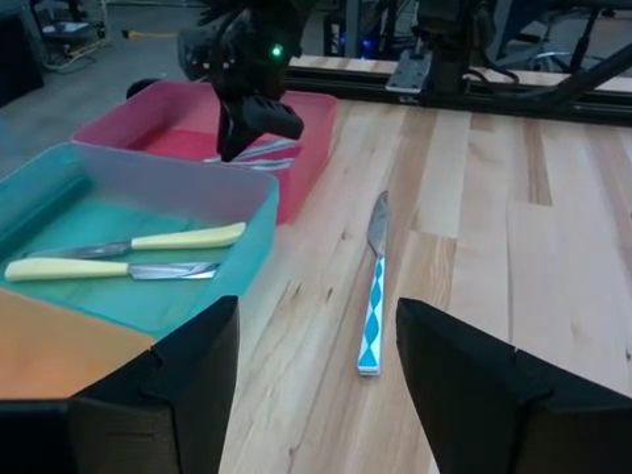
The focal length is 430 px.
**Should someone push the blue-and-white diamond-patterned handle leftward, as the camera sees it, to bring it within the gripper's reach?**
yes

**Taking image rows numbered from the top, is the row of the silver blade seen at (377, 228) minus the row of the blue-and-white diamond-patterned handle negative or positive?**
negative

